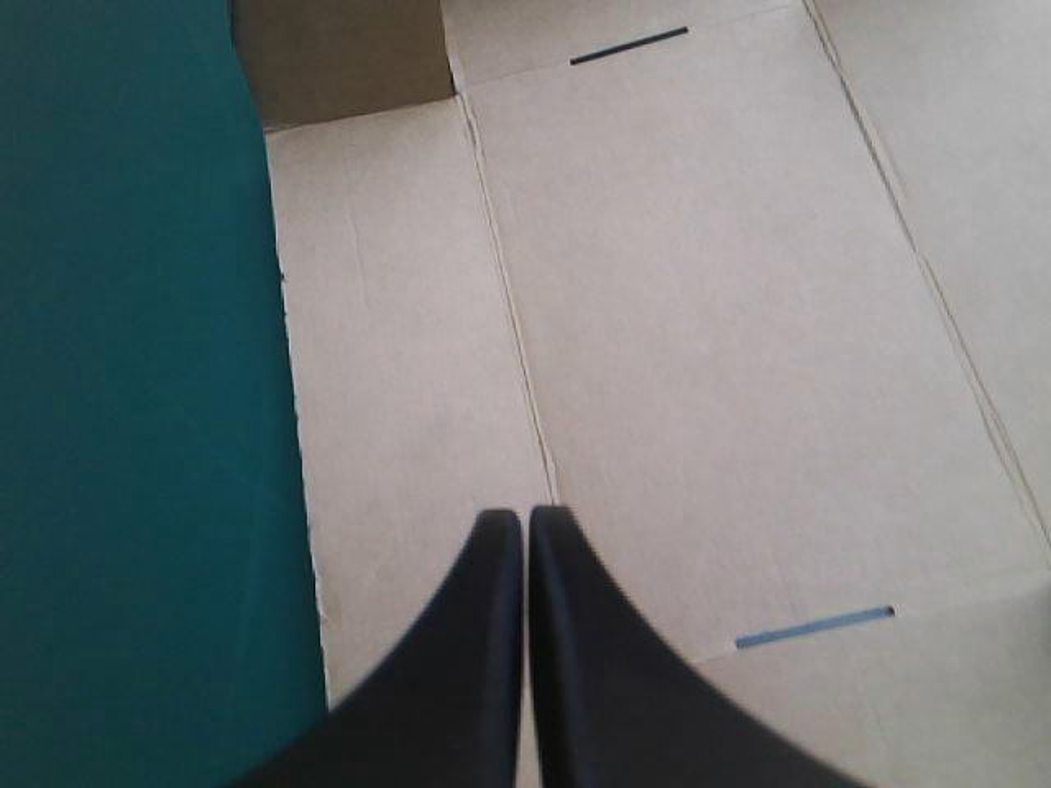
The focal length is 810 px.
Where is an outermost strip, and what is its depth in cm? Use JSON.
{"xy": [396, 329], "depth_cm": 35.6}
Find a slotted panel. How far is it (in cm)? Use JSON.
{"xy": [706, 329], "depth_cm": 33.8}
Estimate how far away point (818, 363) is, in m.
0.328
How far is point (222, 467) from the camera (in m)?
0.345
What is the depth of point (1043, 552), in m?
0.297
